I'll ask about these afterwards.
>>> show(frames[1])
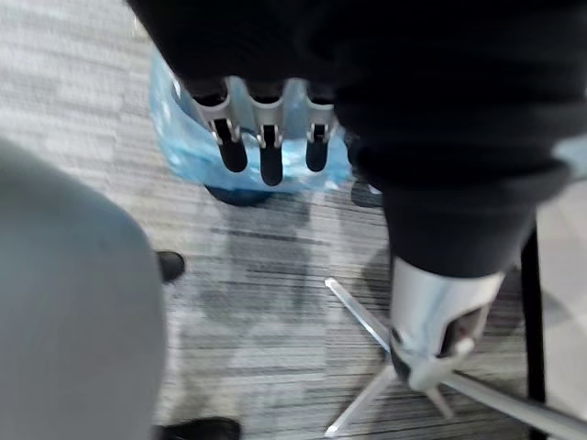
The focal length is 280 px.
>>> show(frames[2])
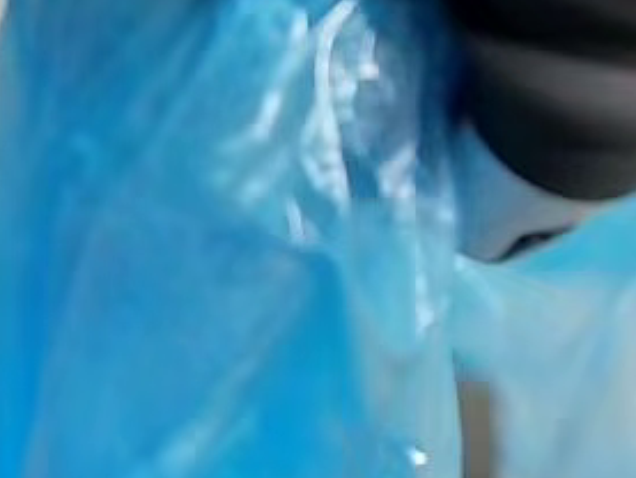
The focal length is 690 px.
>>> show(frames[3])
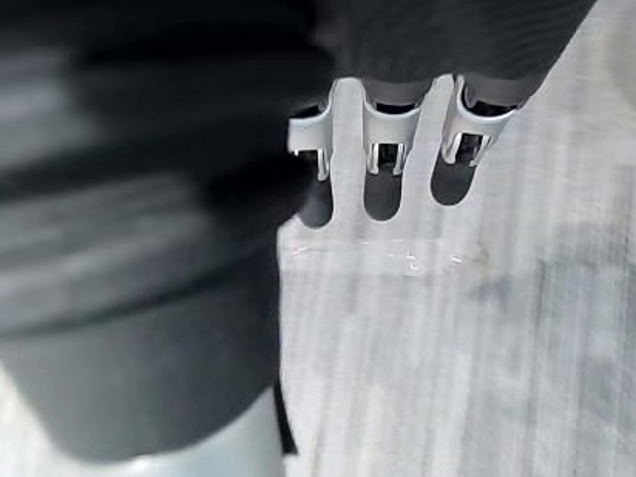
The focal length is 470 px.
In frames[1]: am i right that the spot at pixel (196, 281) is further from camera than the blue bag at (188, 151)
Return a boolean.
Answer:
true
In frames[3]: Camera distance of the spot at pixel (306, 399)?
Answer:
From where the picture was taken, the spot at pixel (306, 399) is about 0.713 m away.
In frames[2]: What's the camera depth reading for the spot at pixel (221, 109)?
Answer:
The estimated depth of the spot at pixel (221, 109) from the camera is 0.065 m.
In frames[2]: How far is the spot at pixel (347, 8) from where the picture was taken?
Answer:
The spot at pixel (347, 8) lies at roughly 0.060 m from the camera.
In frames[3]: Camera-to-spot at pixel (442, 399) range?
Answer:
From the lens, the spot at pixel (442, 399) is about 0.589 m away.
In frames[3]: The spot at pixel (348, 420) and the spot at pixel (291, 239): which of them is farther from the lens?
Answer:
Out of the spot at pixel (348, 420) and the spot at pixel (291, 239), the one further from the camera is the spot at pixel (291, 239).
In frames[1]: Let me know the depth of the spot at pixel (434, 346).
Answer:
The photo places the spot at pixel (434, 346) at a depth of 0.072 m.
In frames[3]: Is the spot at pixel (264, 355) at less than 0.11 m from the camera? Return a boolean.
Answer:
true
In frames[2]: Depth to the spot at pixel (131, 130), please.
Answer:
The distance from the camera to the spot at pixel (131, 130) is 0.069 m.
